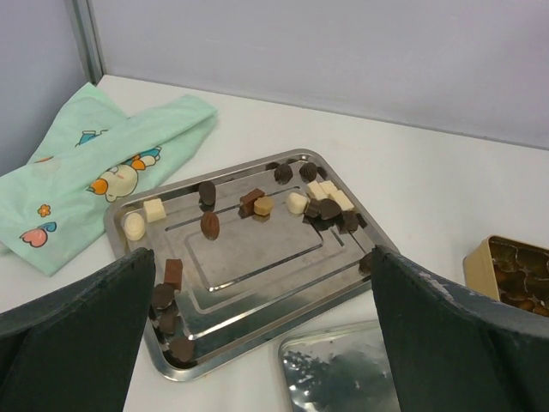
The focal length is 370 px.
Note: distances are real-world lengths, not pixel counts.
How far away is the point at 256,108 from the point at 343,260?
0.34 metres

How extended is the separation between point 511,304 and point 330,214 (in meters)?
0.25

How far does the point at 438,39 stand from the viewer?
62.5 centimetres

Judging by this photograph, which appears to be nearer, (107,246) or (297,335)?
(297,335)

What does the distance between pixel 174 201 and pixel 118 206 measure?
75 millimetres

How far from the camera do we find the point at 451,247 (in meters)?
0.55

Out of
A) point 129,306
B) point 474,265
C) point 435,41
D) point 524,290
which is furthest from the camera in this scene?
point 435,41

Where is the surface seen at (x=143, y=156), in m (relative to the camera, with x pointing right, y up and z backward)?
(-0.187, 0.070, -0.524)

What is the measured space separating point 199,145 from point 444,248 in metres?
0.41

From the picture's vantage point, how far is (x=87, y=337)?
0.09 m

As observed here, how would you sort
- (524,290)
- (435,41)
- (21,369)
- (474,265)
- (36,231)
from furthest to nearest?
(435,41)
(474,265)
(524,290)
(36,231)
(21,369)

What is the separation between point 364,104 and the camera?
0.73 m

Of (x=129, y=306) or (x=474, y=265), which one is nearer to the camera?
(x=129, y=306)

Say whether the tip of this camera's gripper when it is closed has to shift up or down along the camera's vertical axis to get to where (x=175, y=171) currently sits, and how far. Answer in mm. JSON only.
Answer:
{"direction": "up", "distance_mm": 72}

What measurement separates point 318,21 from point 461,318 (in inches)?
24.69

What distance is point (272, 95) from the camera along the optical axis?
72.1cm

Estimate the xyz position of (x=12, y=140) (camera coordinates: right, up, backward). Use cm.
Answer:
(-36.5, 9.1, -50.3)

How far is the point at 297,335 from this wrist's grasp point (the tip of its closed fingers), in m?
0.31

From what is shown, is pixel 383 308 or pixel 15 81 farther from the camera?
pixel 15 81

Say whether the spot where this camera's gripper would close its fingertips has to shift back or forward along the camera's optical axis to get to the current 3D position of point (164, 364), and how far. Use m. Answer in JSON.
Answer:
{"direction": "forward", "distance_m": 0.228}

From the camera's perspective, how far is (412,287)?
4.16 inches

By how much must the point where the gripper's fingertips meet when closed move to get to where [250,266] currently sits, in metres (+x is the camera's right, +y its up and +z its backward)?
(-0.027, -0.059, -0.328)

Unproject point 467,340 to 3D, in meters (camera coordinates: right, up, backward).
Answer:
(0.041, -0.028, -0.078)

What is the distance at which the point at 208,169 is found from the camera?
0.57 meters

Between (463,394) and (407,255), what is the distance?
476mm

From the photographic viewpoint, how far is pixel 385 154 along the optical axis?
2.188 feet

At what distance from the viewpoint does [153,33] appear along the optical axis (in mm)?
638
